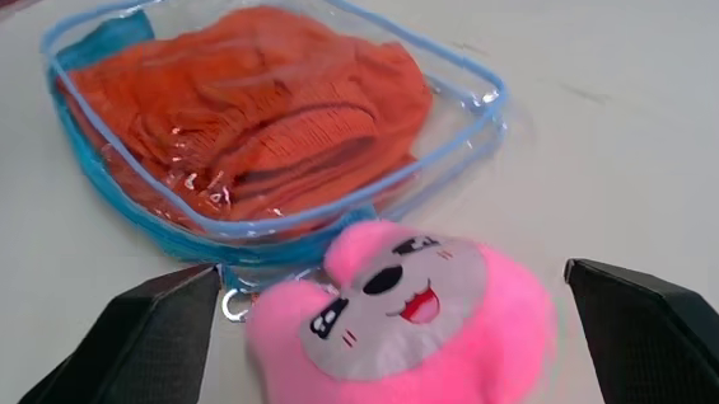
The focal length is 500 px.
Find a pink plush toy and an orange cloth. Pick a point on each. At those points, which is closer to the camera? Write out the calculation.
Pink plush toy: pixel (391, 370), depth: about 13.6 cm
Orange cloth: pixel (264, 114), depth: about 26.0 cm
Compare the depths: 13.6 < 26.0
Answer: pink plush toy
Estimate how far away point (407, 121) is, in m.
0.258
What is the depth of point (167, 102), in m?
0.275
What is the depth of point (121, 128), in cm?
26.2
